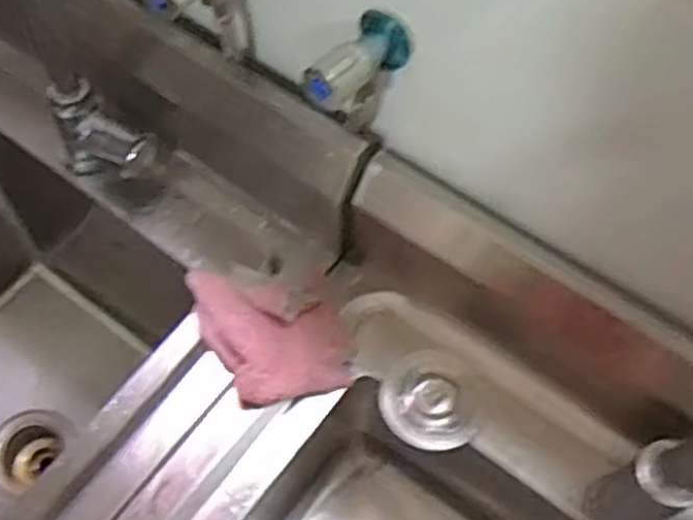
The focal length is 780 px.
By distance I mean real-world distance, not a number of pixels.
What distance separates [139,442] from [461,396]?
24.9cm

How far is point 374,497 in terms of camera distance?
0.754 metres

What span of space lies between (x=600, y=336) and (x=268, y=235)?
0.295m

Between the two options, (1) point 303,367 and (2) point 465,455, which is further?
(2) point 465,455

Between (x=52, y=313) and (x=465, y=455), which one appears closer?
(x=465, y=455)

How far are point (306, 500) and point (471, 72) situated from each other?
430 millimetres

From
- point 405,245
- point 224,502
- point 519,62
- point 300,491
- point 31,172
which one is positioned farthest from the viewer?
point 31,172

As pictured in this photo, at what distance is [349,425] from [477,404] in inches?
6.74

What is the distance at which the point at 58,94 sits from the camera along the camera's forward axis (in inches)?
25.52

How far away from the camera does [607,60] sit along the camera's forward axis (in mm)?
489

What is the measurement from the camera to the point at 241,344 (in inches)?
23.80

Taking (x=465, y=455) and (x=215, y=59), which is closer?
(x=215, y=59)

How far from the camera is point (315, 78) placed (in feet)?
1.618

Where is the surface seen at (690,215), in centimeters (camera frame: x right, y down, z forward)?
(22.3, -2.9, 50.6)

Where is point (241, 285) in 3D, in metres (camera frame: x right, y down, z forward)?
(-0.084, 0.020, 0.629)

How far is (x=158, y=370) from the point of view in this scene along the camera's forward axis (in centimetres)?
62.3

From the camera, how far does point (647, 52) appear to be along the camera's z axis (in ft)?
1.563

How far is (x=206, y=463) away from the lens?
59.1 centimetres

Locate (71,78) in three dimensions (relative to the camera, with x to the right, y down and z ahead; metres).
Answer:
(-0.223, -0.147, 0.633)

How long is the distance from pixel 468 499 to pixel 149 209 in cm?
40.5

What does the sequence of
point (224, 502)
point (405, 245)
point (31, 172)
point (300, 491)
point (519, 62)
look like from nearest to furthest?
point (519, 62)
point (224, 502)
point (405, 245)
point (300, 491)
point (31, 172)

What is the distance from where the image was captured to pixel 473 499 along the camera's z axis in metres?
0.747

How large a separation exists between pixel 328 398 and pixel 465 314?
0.145m
